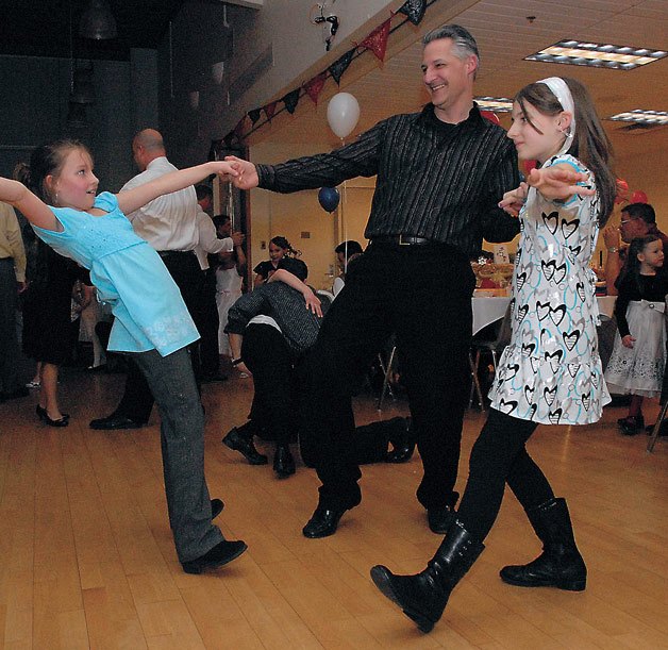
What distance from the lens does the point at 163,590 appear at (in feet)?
7.19

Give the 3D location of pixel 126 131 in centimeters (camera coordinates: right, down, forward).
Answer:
(-365, -340, 1439)

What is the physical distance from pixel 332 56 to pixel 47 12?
260 inches

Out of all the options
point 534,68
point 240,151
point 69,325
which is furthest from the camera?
point 240,151

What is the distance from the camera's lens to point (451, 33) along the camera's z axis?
8.13 ft

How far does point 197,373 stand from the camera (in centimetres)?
447

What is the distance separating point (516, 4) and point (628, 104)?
13.3 ft

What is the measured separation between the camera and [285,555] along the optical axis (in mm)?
2449

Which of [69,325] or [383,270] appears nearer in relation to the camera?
[383,270]

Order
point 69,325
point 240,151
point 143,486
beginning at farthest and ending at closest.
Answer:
point 240,151 > point 69,325 > point 143,486

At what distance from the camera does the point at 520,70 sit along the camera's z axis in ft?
24.3

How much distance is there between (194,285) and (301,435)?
1.98 meters

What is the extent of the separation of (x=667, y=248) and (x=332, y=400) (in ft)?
9.04

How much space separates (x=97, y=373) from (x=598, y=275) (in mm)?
4711

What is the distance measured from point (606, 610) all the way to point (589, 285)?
0.80 m

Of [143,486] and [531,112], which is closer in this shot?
[531,112]

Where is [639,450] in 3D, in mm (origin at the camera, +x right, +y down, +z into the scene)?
(1500, 616, 4020)

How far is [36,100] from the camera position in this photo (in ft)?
45.6

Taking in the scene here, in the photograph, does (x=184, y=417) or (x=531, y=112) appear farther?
(x=184, y=417)

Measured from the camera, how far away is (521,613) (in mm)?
2006

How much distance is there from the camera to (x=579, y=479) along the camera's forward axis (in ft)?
11.1

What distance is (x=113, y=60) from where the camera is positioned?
1441 centimetres

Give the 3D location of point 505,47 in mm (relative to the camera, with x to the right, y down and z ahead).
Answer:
(1390, -2247, 6633)
